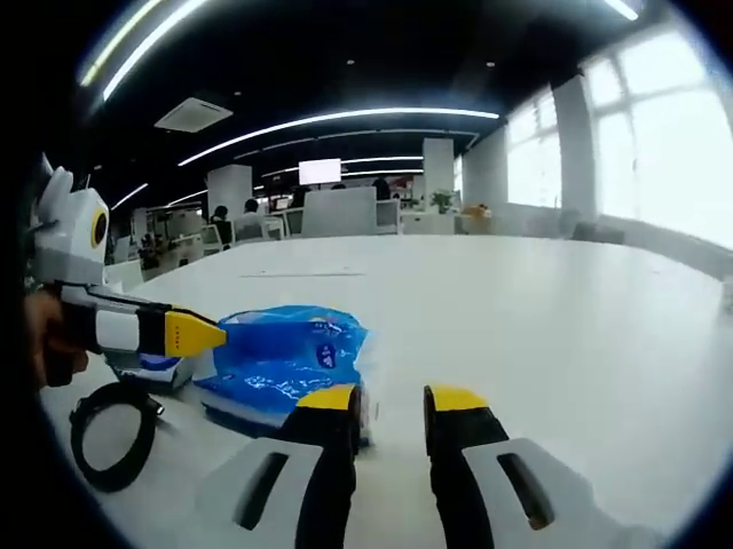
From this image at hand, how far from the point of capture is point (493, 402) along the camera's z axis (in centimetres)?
14.5

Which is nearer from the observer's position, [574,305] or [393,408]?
[393,408]

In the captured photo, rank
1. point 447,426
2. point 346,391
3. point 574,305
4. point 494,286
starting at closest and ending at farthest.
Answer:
point 447,426, point 346,391, point 574,305, point 494,286

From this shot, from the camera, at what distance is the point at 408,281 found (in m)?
0.380

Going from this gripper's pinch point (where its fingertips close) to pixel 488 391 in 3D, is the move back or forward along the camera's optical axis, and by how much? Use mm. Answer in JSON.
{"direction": "forward", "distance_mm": 27}

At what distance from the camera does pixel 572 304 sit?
0.272 metres

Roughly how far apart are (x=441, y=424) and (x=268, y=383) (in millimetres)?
101

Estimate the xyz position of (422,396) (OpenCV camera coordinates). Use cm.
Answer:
(2.5, 8.5, 15.9)

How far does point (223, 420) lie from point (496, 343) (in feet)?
0.795

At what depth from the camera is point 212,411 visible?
124mm

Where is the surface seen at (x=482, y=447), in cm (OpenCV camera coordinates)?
(2.9, 5.2, 5.7)

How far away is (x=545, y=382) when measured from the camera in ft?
0.498

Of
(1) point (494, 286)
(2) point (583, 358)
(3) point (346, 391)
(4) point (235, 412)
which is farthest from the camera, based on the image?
(1) point (494, 286)

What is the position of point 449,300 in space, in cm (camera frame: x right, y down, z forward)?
(8.2, 2.9, 31.2)

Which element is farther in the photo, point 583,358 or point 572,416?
point 583,358

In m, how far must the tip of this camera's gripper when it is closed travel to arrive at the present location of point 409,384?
0.050

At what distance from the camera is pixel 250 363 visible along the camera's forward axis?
13.6cm

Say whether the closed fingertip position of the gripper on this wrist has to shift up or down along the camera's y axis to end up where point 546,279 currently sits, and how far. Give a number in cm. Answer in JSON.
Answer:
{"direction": "up", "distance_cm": 5.3}

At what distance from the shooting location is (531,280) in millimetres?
369

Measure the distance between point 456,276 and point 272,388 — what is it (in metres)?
0.345

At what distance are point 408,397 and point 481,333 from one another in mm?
114

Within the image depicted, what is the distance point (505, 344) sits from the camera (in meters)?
0.208

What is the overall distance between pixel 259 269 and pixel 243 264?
9.4cm

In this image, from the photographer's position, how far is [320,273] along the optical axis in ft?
1.414

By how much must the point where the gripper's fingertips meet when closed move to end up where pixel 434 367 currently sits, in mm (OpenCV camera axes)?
(28, 18, 60)

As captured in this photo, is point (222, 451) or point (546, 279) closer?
point (222, 451)

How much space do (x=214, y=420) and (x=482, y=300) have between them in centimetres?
32.2
